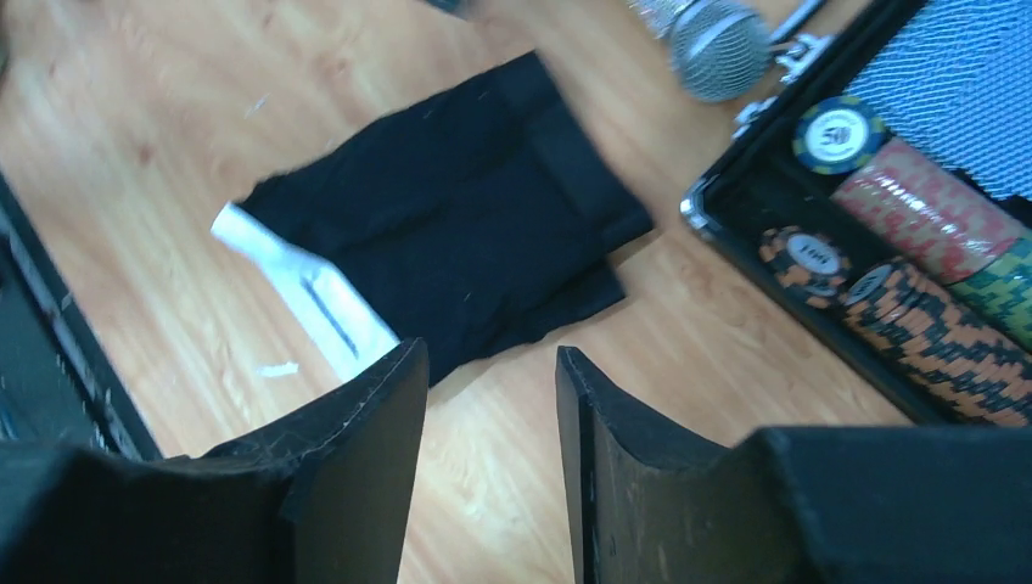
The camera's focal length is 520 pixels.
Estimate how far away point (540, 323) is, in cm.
30.4
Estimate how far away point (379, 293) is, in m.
0.336
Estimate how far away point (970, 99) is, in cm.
25.4
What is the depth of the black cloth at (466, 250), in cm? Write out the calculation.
Physical size ≈ 16.3 cm
Opposite edges: (393, 114), (517, 345)
Size in the image = √((517 - 393)² + (345 - 114)²) = 262 px
Depth = focal length × physical size / size in the image = 520 × 16.3 / 262 = 32.4 cm
